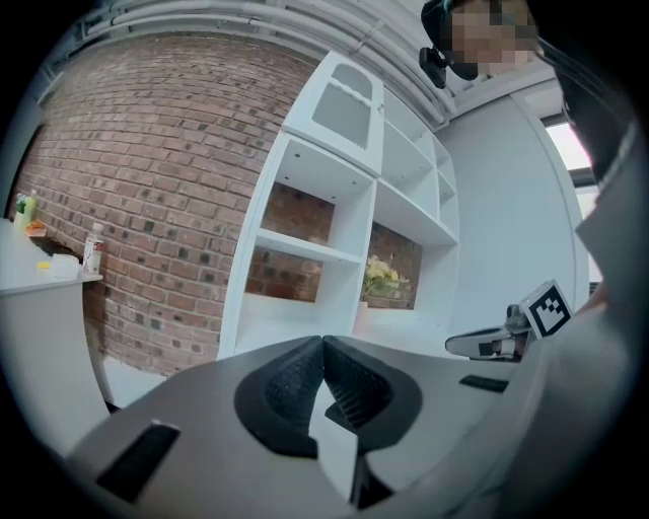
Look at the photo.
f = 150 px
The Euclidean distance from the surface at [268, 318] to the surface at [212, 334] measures 0.263 meters.
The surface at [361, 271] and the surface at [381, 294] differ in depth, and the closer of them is the surface at [361, 271].
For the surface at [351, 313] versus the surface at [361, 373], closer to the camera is the surface at [361, 373].
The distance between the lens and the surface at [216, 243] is 0.490 meters.
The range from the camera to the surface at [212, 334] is 0.471 meters.
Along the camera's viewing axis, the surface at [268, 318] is 0.459 meters out.
